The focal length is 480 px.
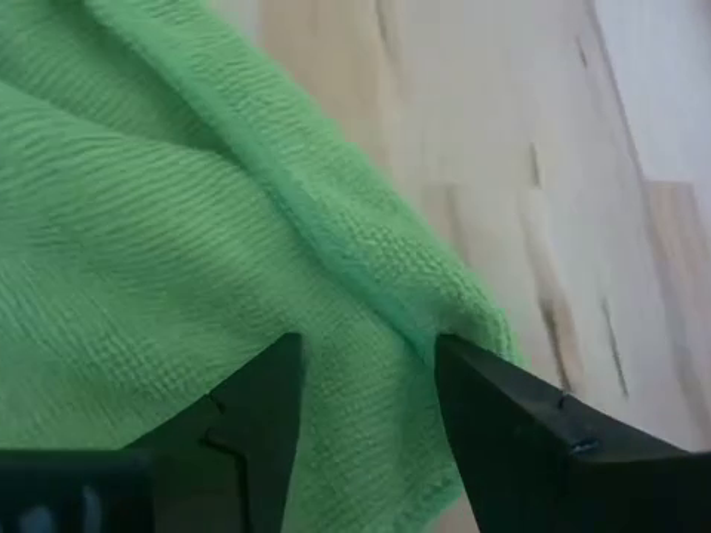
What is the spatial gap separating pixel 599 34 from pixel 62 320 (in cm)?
20.0

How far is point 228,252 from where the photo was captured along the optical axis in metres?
0.106

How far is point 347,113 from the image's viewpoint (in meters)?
0.134

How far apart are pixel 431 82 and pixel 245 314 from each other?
0.303ft

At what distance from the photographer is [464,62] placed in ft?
0.510

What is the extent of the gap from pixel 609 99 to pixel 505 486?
0.152 m

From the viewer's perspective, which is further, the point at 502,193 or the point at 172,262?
the point at 502,193

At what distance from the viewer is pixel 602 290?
0.487 ft

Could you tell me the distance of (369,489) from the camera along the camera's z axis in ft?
0.346

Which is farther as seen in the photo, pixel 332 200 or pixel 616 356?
pixel 616 356

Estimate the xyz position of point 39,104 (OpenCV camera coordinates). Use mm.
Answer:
(-69, -35, 99)

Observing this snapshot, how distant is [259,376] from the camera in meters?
0.080

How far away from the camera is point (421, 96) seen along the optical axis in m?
0.145

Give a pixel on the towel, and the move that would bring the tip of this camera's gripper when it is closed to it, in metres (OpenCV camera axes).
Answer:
(381, 282), offset (0.003, -0.016, 0.001)

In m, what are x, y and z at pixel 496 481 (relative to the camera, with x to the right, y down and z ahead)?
(0.022, 0.034, 0.078)

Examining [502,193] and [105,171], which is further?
[502,193]

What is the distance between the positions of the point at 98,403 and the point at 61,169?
49mm

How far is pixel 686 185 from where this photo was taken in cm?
17.6
